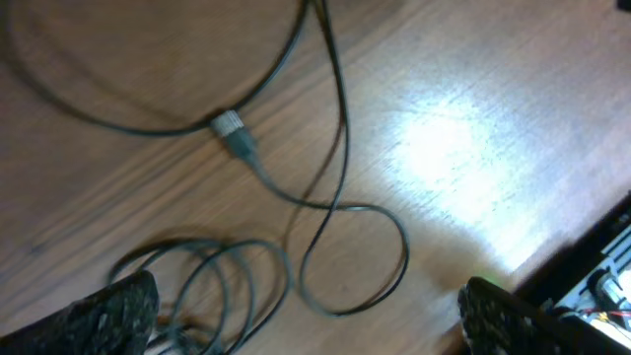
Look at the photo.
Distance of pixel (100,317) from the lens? approximately 69 mm
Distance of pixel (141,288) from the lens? approximately 86 mm
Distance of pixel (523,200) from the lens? approximately 311 mm
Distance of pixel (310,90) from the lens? approximately 215 mm
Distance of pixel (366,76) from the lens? approximately 225 mm
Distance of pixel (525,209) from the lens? approximately 315 mm
